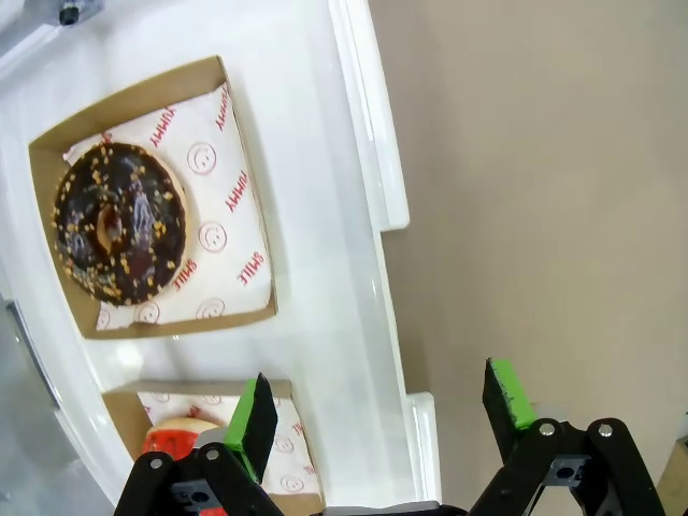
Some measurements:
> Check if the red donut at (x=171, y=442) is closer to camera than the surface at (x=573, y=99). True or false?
false
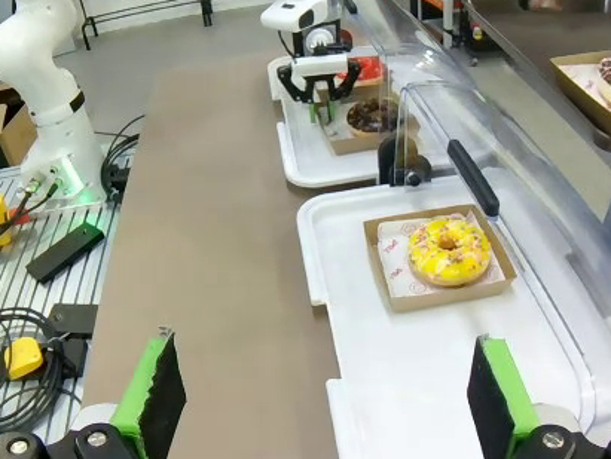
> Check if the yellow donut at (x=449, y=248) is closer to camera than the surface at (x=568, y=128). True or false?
true
